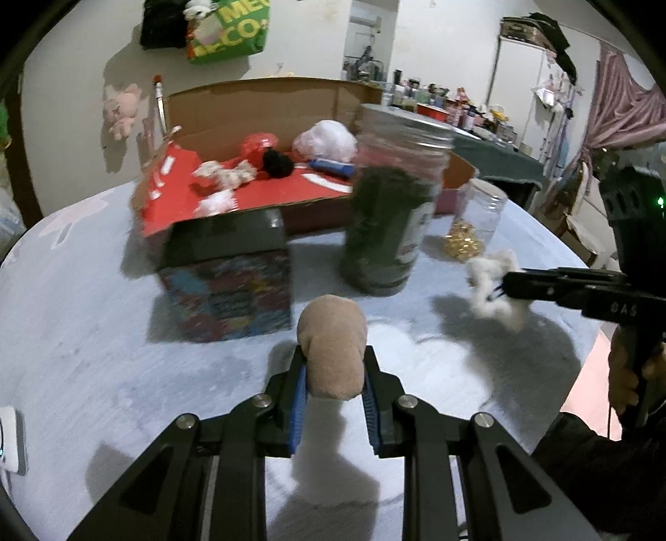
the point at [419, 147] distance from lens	0.11 m
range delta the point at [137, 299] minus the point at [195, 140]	-0.15 m
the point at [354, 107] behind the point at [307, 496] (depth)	0.28 m
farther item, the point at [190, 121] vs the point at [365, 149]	the point at [190, 121]
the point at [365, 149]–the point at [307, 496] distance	0.18 m
